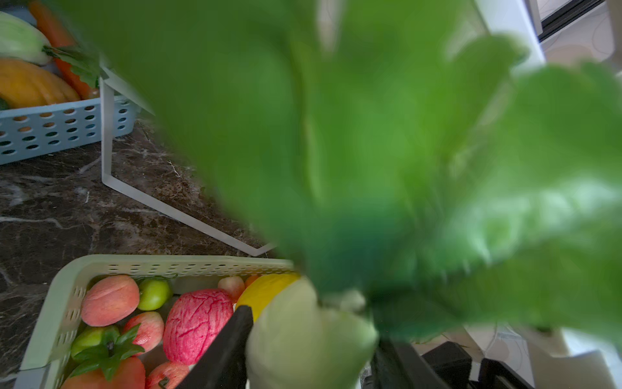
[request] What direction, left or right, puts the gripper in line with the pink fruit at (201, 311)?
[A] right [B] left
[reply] [B]
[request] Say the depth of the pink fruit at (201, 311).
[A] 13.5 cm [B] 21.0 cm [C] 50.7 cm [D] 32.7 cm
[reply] [B]
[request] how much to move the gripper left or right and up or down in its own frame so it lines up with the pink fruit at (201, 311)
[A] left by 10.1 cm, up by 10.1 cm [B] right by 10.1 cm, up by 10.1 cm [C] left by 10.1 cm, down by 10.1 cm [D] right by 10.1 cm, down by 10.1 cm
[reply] [C]
